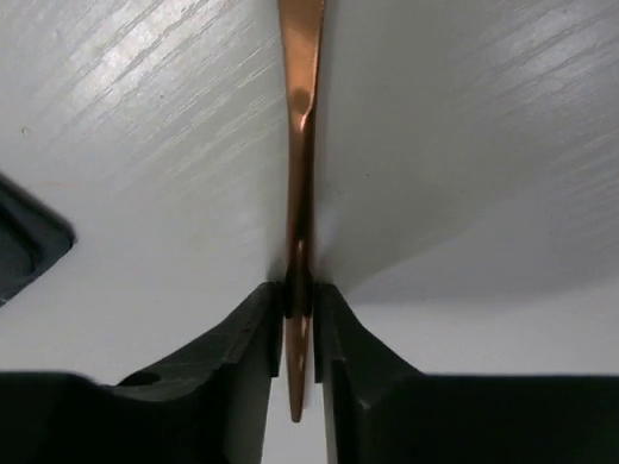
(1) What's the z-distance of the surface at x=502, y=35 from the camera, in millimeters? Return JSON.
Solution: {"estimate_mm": 95}
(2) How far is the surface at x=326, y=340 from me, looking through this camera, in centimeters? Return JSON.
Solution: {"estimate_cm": 10.6}
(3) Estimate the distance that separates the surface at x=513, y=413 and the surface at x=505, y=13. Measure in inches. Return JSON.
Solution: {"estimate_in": 3.4}
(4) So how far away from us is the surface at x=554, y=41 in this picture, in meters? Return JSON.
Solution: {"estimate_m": 0.094}
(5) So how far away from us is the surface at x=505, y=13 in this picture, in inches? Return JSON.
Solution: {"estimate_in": 3.6}
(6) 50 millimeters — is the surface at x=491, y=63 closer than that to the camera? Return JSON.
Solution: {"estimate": false}
